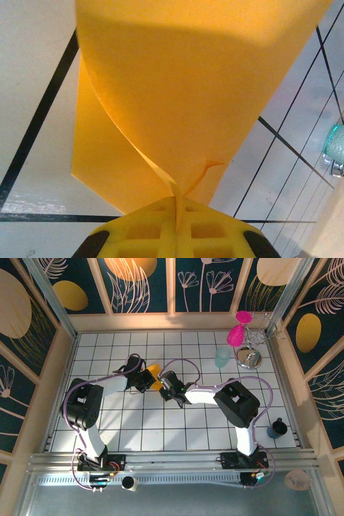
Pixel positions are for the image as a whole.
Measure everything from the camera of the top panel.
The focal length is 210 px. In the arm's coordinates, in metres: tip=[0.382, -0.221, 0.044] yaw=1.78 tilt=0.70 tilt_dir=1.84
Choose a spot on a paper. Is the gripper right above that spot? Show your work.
Paper: pixel (188, 80)
Where the gripper would land: (136, 174)
Offset right in the picture ≈ 0.034 m
Offset up in the picture ≈ 0.047 m
Picture right, in the arm's axes = (cos(yaw), sin(yaw)) = (cos(1.78), sin(1.78)) = (-0.208, 0.978)
Picture up, in the arm's axes = (-sin(yaw), cos(yaw)) = (-0.978, -0.208)
Move = offset right · picture right + offset up · picture up = 0.034 · (-0.208, 0.978) + 0.047 · (-0.978, -0.208) = (-0.053, 0.023) m
New position = tip + move = (0.382, -0.221) + (-0.053, 0.023) = (0.329, -0.198) m
Length of the move = √((-0.053)² + 0.023²) = 0.058 m
Lined up (within 0.02 m)? 0.058 ≥ 0.02, so no
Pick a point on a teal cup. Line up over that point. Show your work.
Teal cup: pixel (336, 150)
Where the gripper would land: (136, 174)
Offset right in the picture ≈ 0.334 m
Offset up in the picture ≈ -0.096 m, ignoring height (the point only appears above the landing spot because of the viewpoint)
Picture right, in the arm's axes = (cos(yaw), sin(yaw)) = (cos(1.78), sin(1.78)) = (-0.208, 0.978)
Picture up, in the arm's axes = (-sin(yaw), cos(yaw)) = (-0.978, -0.208)
Move = offset right · picture right + offset up · picture up = 0.334 · (-0.208, 0.978) + (-0.096) · (-0.978, -0.208) = (0.024, 0.347) m
New position = tip + move = (0.382, -0.221) + (0.024, 0.347) = (0.406, 0.126) m
Length of the move = √(0.024² + 0.347²) = 0.348 m
Already lined up (within 0.02 m)? 0.348 ≥ 0.02, so no
